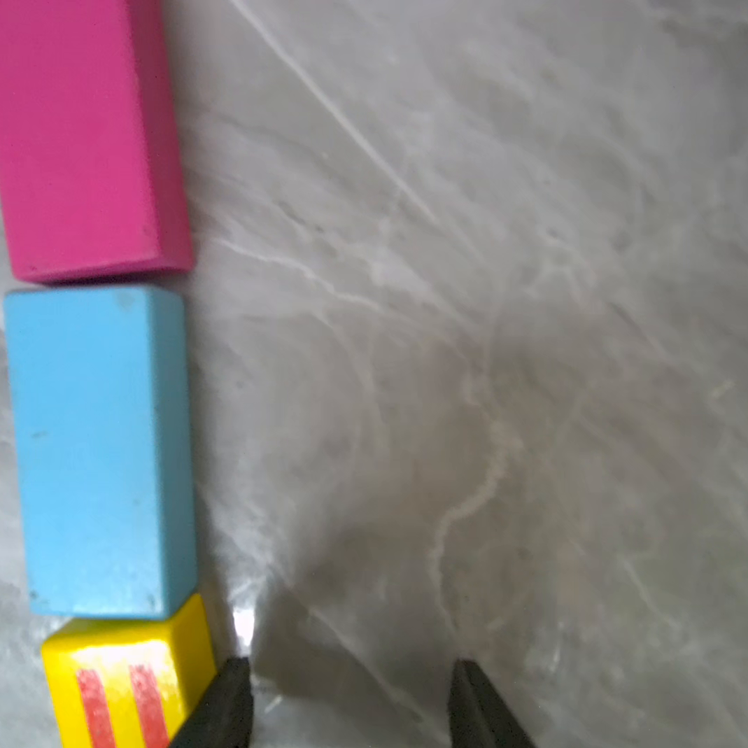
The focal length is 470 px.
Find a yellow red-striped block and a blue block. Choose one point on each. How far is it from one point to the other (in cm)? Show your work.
Yellow red-striped block: at (129, 672), depth ≈ 9.2 cm
Blue block: at (96, 345), depth ≈ 8.5 cm
Offset across the image ≈ 5.8 cm
Depth offset = 9.2 - 8.5 = 0.7 cm
Total distance = sqrt(offset across the image^2 + depth offset^2) = sqrt(5.8^2 + 0.7^2) = 5.8 cm
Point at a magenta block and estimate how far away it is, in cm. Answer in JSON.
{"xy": [73, 59], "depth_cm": 7.9}
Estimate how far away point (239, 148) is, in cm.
9.2
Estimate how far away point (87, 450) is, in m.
0.09
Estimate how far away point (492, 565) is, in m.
0.10
